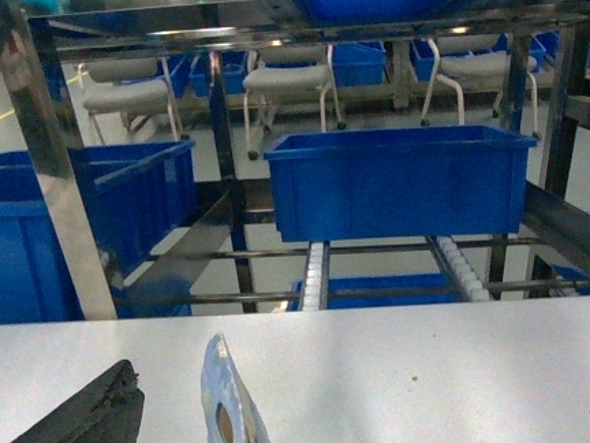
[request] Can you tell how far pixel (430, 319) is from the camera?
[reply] Around 555 millimetres
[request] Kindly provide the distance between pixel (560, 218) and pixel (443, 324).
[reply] Around 530 millimetres
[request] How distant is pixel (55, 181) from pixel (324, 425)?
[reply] Around 342 millimetres
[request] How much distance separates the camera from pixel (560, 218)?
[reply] Around 953 millimetres
